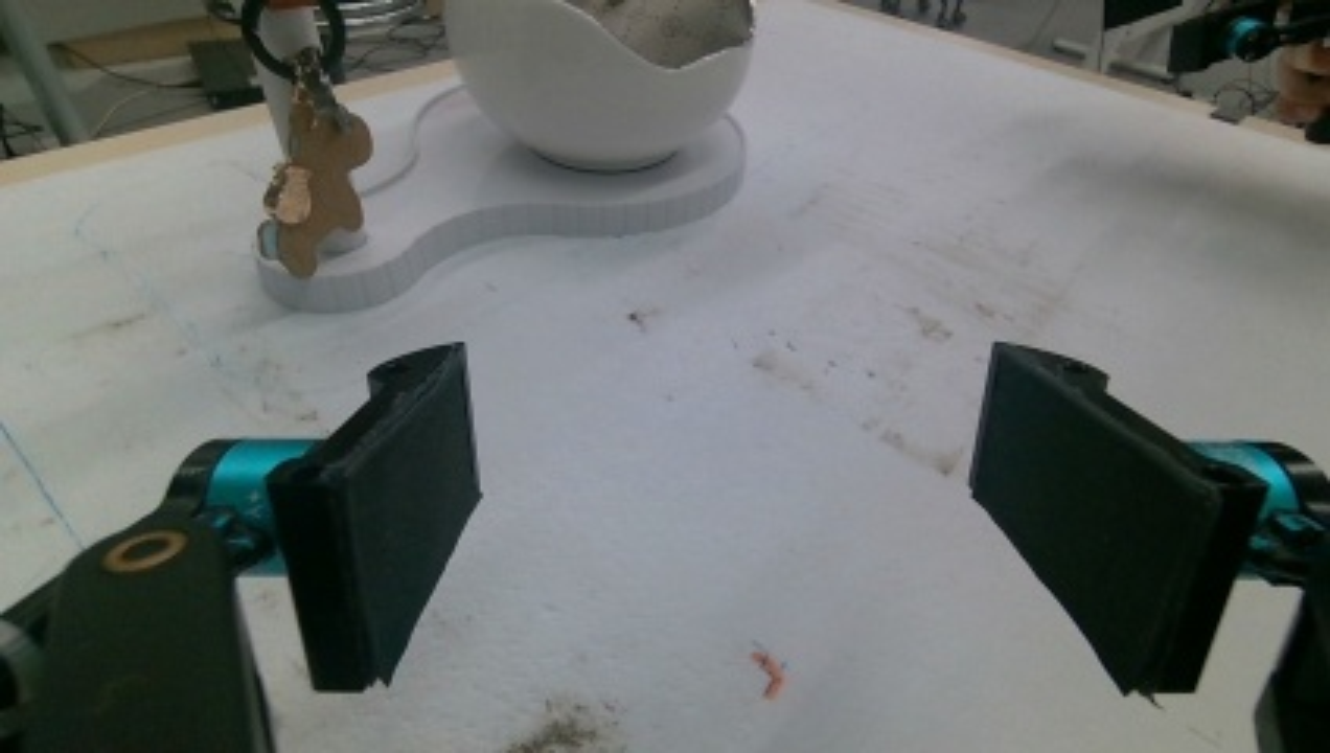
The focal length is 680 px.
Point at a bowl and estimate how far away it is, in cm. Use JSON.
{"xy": [603, 76], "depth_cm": 26.3}
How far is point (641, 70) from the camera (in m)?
0.263
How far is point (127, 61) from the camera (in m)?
1.927
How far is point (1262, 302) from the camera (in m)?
0.311
